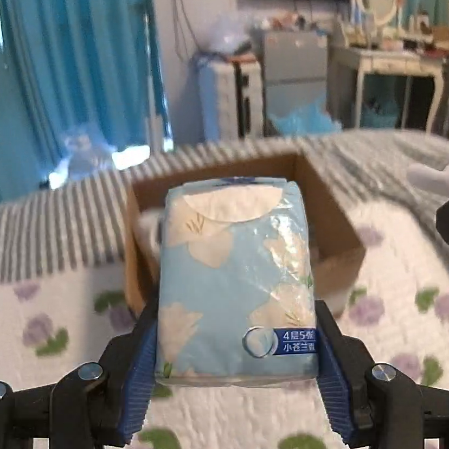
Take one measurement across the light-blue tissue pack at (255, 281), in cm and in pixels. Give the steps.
Physical span ≈ 5.0 cm
Endpoints: (160, 281), (312, 281)
Apparent span = 312 - 160 = 152 px
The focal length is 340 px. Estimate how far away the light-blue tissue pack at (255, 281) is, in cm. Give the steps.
Distance from the camera = focal length * physical span / apparent span = 340 * 5.0 / 152 = 11.2 cm
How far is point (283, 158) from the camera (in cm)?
41.4
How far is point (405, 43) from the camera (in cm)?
179.6
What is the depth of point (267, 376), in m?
0.09
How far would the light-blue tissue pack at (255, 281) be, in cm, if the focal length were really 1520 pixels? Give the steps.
Distance from the camera = focal length * physical span / apparent span = 1520 * 5.0 / 152 = 50.0 cm
